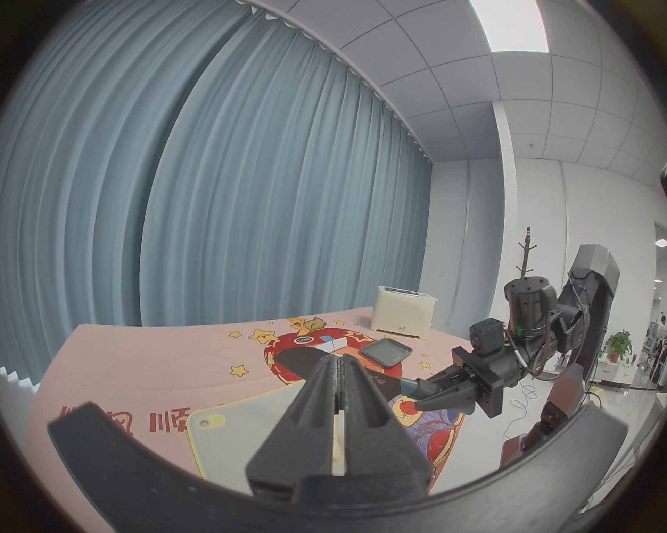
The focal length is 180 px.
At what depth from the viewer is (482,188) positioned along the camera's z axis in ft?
6.824

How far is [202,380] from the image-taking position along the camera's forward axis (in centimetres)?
25.0

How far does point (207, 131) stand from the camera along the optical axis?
0.679m

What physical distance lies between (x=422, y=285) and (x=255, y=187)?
2.705 meters

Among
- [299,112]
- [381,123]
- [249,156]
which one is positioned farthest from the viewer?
[381,123]

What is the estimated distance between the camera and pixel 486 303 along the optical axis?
200.6cm

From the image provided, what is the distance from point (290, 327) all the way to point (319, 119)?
141.0cm

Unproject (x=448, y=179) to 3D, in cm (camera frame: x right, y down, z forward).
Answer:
(186.1, -139.9, 245.3)

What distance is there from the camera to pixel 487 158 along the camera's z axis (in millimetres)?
1975

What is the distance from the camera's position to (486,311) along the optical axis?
2.001 m

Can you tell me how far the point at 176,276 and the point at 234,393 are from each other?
0.787m

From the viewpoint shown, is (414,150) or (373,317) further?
(414,150)

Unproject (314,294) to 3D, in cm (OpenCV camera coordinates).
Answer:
(-14.9, 22.4, 139.8)

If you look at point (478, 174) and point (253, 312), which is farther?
point (478, 174)

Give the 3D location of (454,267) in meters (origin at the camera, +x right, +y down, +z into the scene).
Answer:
(1.798, 0.030, 2.395)

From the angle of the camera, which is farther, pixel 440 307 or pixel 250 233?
pixel 440 307

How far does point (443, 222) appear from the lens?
253.0 centimetres

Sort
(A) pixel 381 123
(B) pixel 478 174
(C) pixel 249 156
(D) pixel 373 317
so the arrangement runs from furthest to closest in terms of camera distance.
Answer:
(B) pixel 478 174 > (A) pixel 381 123 > (C) pixel 249 156 > (D) pixel 373 317

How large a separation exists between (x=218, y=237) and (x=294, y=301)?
2.169ft

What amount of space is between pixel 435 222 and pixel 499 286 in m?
1.354

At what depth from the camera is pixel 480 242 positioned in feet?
6.983

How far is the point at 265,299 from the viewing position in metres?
1.087

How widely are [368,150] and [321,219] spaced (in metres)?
0.904
